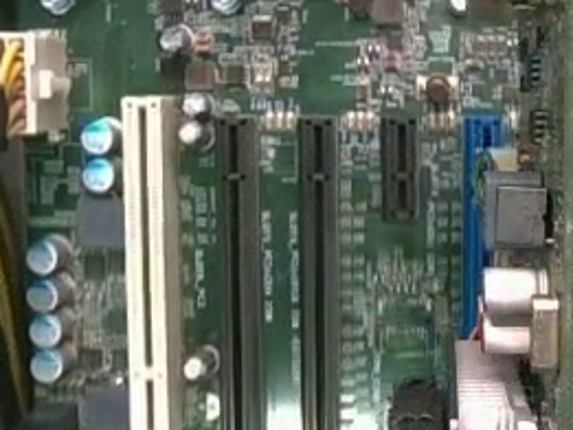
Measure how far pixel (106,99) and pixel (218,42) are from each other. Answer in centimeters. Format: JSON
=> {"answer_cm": 3.1}
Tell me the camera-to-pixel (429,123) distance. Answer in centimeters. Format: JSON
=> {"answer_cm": 21.4}
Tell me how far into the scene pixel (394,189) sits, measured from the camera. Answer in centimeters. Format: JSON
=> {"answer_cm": 20.7}
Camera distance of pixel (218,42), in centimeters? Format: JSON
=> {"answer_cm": 21.8}
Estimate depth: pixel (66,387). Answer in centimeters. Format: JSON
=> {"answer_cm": 23.5}
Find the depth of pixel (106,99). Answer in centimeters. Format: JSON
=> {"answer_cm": 22.4}
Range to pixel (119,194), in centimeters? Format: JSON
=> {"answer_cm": 22.4}
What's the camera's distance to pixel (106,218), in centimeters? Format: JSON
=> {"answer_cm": 22.3}
